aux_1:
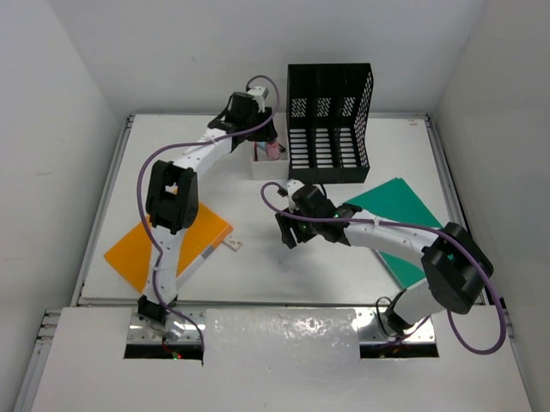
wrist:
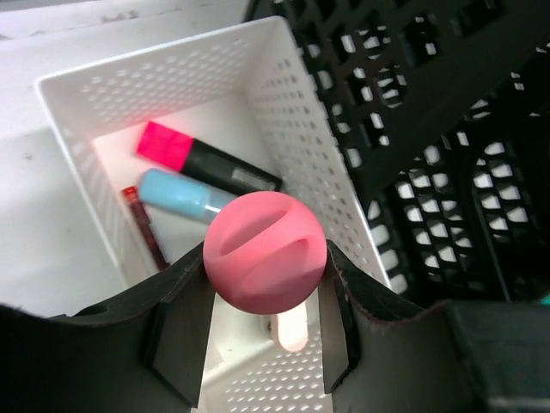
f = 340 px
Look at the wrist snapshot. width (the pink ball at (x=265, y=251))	4.1 cm
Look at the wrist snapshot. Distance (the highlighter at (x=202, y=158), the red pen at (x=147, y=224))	5.9 cm
